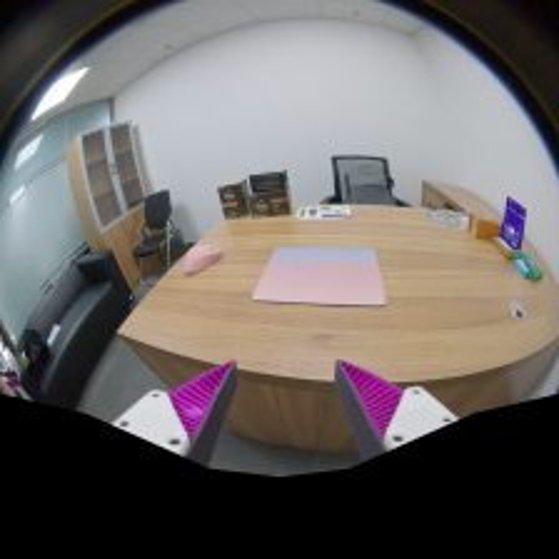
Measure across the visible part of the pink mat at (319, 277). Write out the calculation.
True size ≈ 25.8 cm
Edges: (263, 277), (380, 277)
Apparent size = 380 − 263 = 117 px
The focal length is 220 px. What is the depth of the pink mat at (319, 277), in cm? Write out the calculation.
Distance = focal length × true size ÷ apparent size = 220 × 25.8 ÷ 117 = 48.5 cm
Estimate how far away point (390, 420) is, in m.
0.071
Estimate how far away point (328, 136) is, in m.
1.564
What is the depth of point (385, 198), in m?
1.238
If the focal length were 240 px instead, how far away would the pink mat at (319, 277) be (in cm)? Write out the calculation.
Distance = focal length × true size ÷ apparent size = 240 × 25.8 ÷ 117 = 52.9 cm
